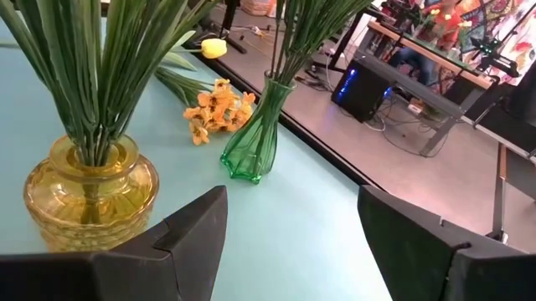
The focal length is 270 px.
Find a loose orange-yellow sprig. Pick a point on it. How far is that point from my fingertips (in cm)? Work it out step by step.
Where the fingertips would meet: at (299, 197), depth ≈ 10.9 cm
Loose orange-yellow sprig: at (216, 109), depth ≈ 36.1 cm
Ahead = object depth − fingertip depth = 36.1 − 10.9 = 25.2 cm
Right of the fingertips ≈ -8.6 cm
Down from the fingertips ≈ -7.4 cm
Distance = √(ahead² + right² + down²) = √(25.2² + (-8.6)² + (-7.4)²) = 27.6 cm
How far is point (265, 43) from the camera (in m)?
3.455
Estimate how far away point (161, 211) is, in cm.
26.0
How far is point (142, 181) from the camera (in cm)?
18.3
